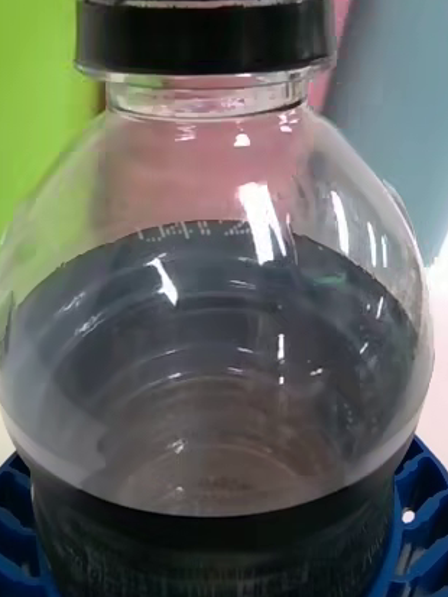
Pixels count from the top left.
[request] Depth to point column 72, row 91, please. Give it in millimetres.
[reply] Its depth is about 275mm.
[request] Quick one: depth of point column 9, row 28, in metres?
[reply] Somewhere near 0.231m.
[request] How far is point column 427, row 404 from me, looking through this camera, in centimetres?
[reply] The depth is 32.8cm.
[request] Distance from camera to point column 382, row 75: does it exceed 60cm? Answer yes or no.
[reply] No.
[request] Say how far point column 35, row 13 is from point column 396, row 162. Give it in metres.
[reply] They're about 0.267m apart.
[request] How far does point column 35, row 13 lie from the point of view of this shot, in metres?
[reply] 0.234m, roughly.
